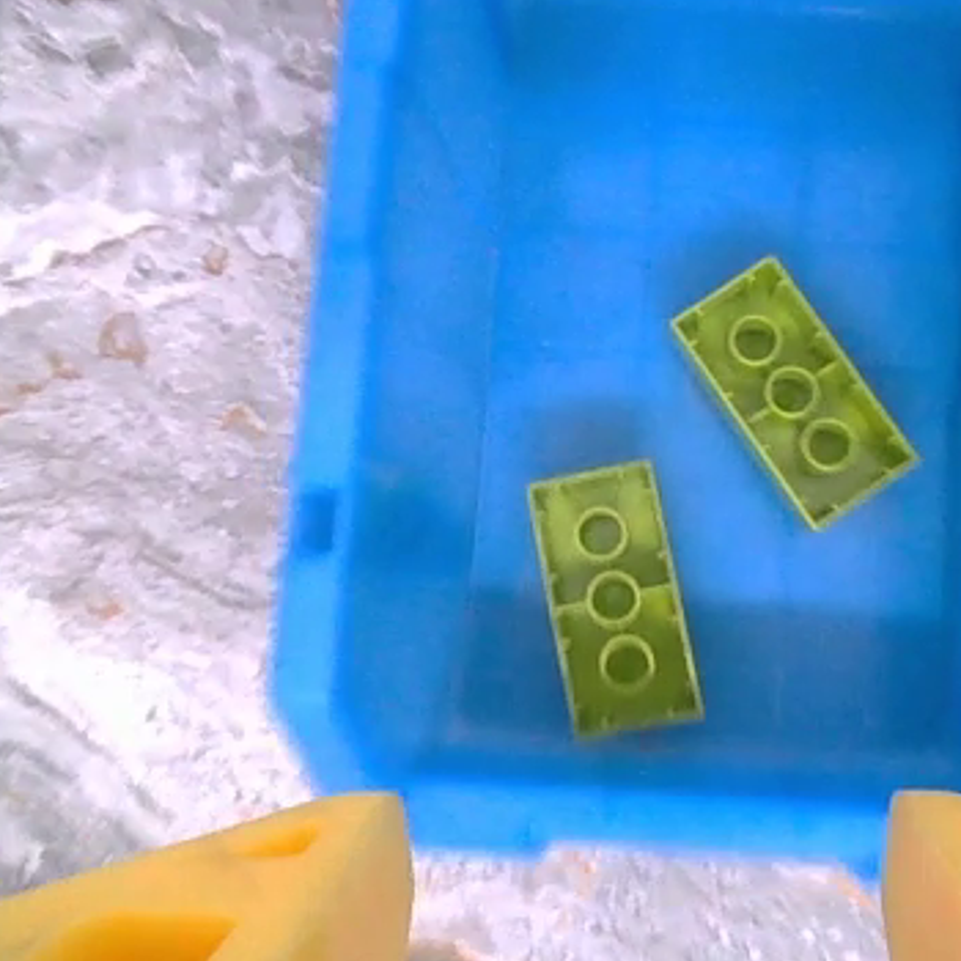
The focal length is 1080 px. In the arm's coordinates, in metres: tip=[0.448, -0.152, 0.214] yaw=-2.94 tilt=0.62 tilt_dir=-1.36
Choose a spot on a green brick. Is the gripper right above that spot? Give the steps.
Green brick: at (756, 336)
Where the gripper would land: (654, 712)
Error right in the image ≈ 0.026 m
Error up in the image ≈ 0.095 m
Image right, in the arm's axes = (cos(yaw), sin(yaw)) = (cos(-2.94), sin(-2.94)) = (-0.980, -0.200)
Image up, in the arm's axes = (-sin(yaw), cos(yaw)) = (0.200, -0.980)
Move = error right × image right + error up × image up = 0.026 × (-0.980, -0.200) + 0.095 × (0.200, -0.980) = (-0.006, -0.098) m
New position = tip + move = (0.448, -0.152) + (-0.006, -0.098) = (0.442, -0.250) m
Length of the move = √((-0.006)² + (-0.098)²) = 0.098 m
Lined up (within 0.02 m)? 0.098 ≥ 0.02, so no
